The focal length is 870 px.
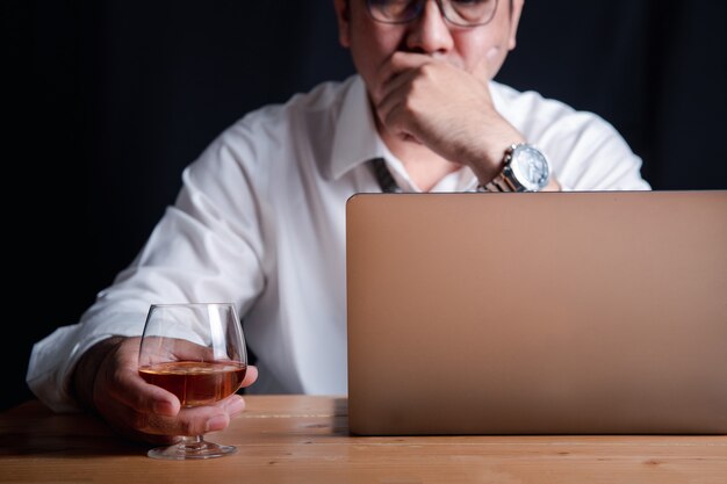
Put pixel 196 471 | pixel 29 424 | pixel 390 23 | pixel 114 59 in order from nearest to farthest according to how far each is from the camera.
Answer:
pixel 196 471 → pixel 29 424 → pixel 390 23 → pixel 114 59

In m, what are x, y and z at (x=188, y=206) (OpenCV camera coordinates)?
(-0.36, -0.07, 1.80)

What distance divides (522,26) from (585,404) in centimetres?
172

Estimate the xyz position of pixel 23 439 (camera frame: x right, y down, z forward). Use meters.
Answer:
(-0.37, 0.22, 0.95)

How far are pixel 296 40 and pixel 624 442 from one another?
1721mm

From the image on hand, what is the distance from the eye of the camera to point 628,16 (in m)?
2.37

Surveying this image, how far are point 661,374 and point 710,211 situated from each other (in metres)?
0.17

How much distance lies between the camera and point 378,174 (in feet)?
6.02

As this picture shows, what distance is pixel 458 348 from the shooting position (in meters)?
0.86

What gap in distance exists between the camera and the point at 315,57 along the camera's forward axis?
2.36 m

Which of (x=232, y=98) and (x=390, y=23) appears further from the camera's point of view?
(x=232, y=98)

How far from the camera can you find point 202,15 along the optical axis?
2.32m

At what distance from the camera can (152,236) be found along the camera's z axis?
1.71 metres

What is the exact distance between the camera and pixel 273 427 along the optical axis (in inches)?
38.9

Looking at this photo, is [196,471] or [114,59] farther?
[114,59]

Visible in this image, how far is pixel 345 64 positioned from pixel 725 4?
103cm

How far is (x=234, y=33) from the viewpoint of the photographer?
2336 mm

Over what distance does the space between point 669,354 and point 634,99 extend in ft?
5.43

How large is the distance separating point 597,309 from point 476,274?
0.13 m

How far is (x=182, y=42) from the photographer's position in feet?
7.60

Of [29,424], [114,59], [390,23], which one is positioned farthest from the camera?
[114,59]

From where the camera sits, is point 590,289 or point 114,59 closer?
point 590,289

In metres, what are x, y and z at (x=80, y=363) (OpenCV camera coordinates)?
(-0.37, 0.16, 1.12)
